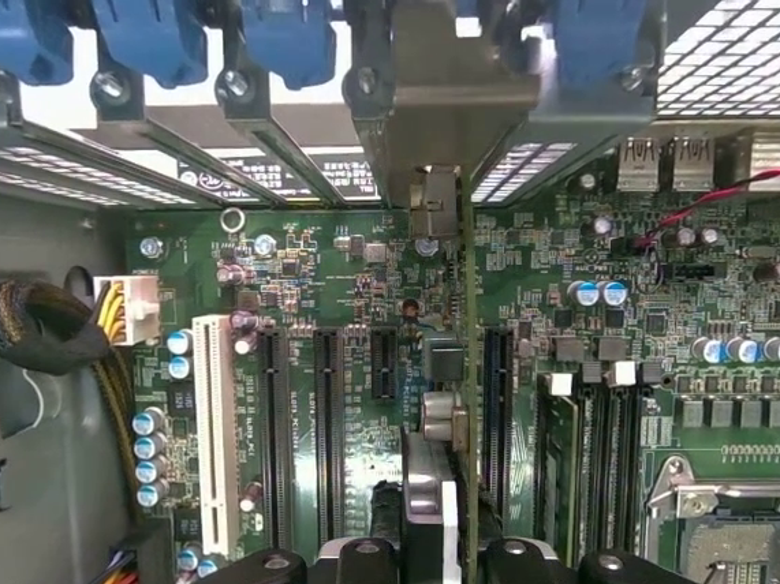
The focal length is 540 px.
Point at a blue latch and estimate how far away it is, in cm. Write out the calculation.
Pixel: (290, 36)
Edges: (246, 45), (336, 45)
Apparent size = 336 − 246 = 90 px
Real size ≈ 1.2 cm
Distance from the camera = focal length × real size / apparent size = 540 × 1.2 / 90 = 7.2 cm
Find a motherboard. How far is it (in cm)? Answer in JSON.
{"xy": [358, 285], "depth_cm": 19.4}
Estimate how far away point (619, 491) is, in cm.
19.8
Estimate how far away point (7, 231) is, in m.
0.147
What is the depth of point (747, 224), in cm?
18.9
